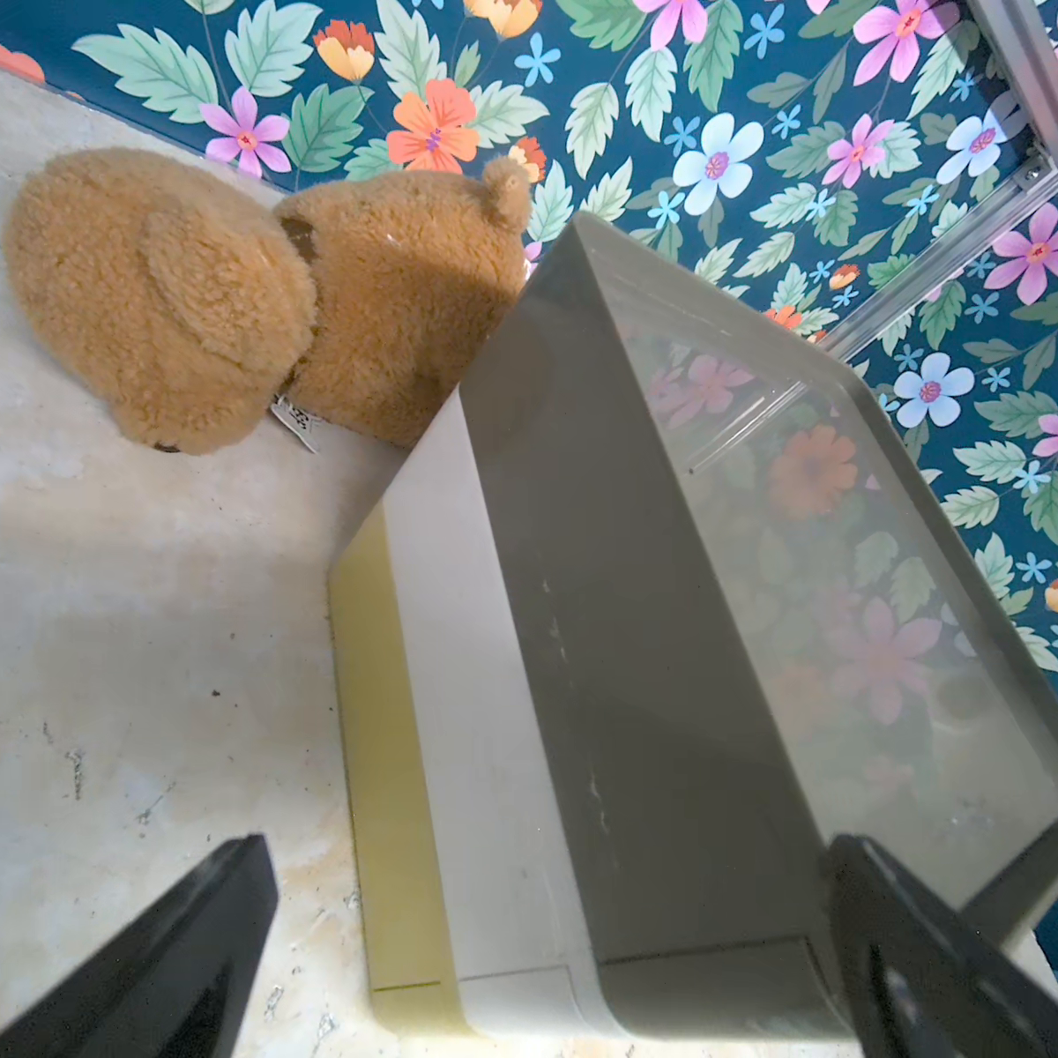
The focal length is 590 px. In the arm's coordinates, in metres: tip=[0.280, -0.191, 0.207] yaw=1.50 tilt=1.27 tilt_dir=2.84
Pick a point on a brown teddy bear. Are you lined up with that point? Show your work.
Brown teddy bear: pixel (200, 293)
Where the gripper would land if lowered straight down: (245, 992)
Offset right in the picture ≈ -0.107 m
Offset up in the picture ≈ 0.189 m
Picture right, in the arm's axes = (cos(yaw), sin(yaw)) = (cos(1.50), sin(1.50)) = (0.071, 0.997)
Picture up, in the arm's axes = (-sin(yaw), cos(yaw)) = (-0.997, 0.071)
Move = offset right × picture right + offset up × picture up = -0.107 × (0.071, 0.997) + 0.189 × (-0.997, 0.071) = (-0.196, -0.093) m
Goal = tip + move = (0.280, -0.191) + (-0.196, -0.093) = (0.084, -0.284) m
Length of the move = √((-0.196)² + (-0.093)²) = 0.217 m
Lined up (within 0.02 m)? 0.217 ≥ 0.02, so no
